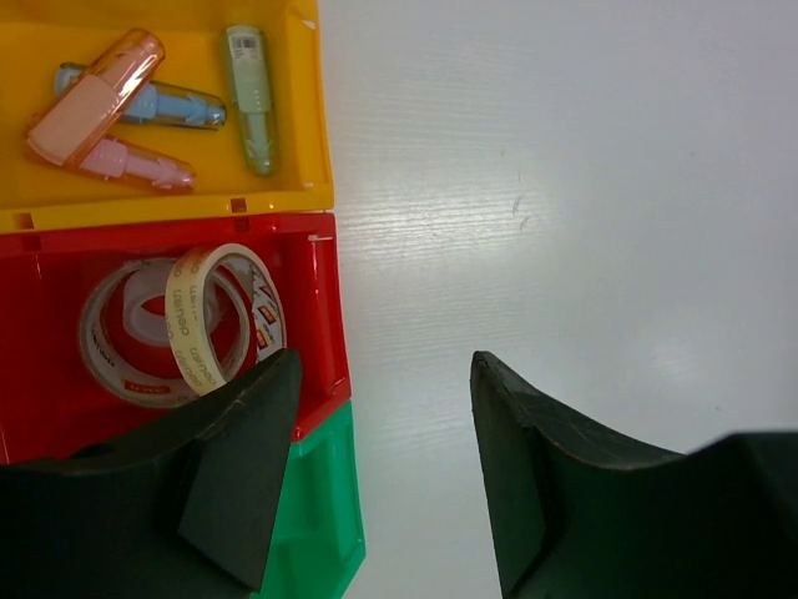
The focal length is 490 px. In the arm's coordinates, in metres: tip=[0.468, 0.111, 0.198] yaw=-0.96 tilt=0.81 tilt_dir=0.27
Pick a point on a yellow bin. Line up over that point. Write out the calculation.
Yellow bin: pixel (45, 34)
Where the gripper would land: (308, 303)
Offset right in the picture ≈ -0.130 m
Offset up in the picture ≈ 0.147 m
Picture right, in the arm's axes = (cos(yaw), sin(yaw)) = (cos(-0.96), sin(-0.96)) = (0.574, -0.819)
Picture up, in the arm's axes = (-sin(yaw), cos(yaw)) = (0.819, 0.574)
Move = offset right × picture right + offset up × picture up = -0.130 × (0.574, -0.819) + 0.147 × (0.819, 0.574) = (0.046, 0.191) m
New position = tip + move = (0.468, 0.111) + (0.046, 0.191) = (0.514, 0.302) m
Distance to move = √(0.046² + 0.191²) = 0.196 m
Already lined up (within 0.02 m)? 0.196 ≥ 0.02, so no
